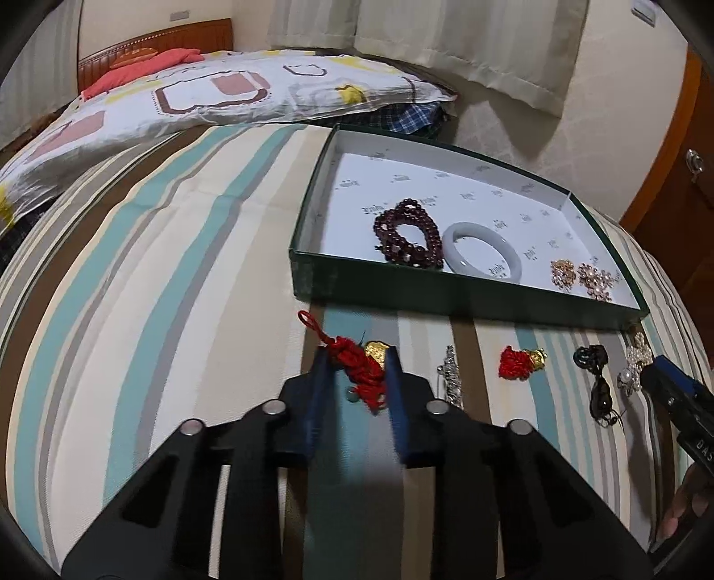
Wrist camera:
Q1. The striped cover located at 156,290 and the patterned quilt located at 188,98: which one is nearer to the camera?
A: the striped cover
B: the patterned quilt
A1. A

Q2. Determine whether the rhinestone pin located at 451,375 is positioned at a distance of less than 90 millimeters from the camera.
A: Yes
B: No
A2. B

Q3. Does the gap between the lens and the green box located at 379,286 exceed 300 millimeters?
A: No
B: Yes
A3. A

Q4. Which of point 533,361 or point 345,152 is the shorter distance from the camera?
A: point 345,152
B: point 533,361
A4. B

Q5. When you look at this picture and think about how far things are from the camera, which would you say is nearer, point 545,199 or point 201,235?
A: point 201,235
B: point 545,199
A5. A

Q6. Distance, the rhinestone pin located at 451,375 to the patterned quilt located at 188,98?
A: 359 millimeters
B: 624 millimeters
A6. B

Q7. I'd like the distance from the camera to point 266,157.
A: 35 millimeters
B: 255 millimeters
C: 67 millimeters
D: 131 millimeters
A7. B

